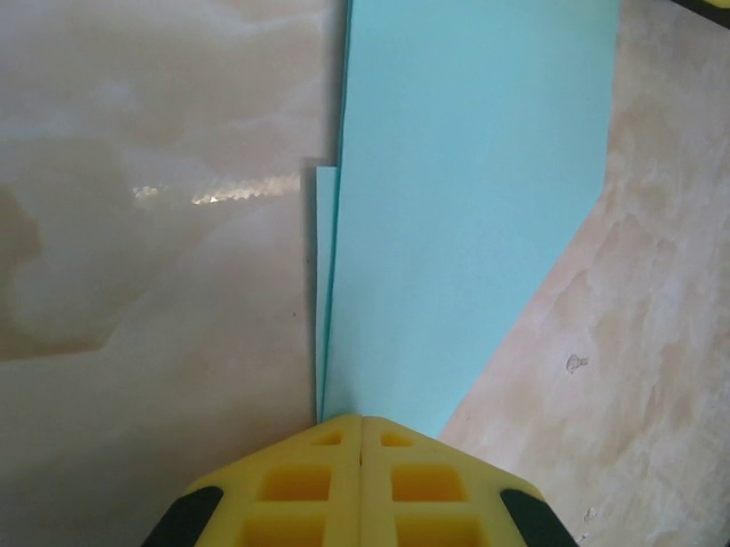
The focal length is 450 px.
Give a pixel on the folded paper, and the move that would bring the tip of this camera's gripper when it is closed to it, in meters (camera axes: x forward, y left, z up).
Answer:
(468, 205), offset (0.010, -0.025, 0.051)

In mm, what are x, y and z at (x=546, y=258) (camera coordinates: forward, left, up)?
(127, -54, 5)

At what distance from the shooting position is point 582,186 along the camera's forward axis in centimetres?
13.2

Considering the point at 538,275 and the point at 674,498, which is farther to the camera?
the point at 674,498

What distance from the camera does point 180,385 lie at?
0.072 m

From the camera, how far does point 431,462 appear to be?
7.1 centimetres

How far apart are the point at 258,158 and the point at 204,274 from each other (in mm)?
21

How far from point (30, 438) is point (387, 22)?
0.090 meters

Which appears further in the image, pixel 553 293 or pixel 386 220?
pixel 553 293

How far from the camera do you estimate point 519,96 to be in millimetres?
109

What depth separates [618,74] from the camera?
0.135 m

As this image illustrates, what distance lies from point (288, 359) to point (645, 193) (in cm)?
14.3

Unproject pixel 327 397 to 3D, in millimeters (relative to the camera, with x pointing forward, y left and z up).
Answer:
(89, 6, -24)

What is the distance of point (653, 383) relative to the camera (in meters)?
0.189

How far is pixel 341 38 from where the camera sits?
0.079m

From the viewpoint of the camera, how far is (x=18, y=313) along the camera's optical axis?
58 millimetres

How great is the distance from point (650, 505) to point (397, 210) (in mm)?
215

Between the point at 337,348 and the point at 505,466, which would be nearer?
the point at 337,348
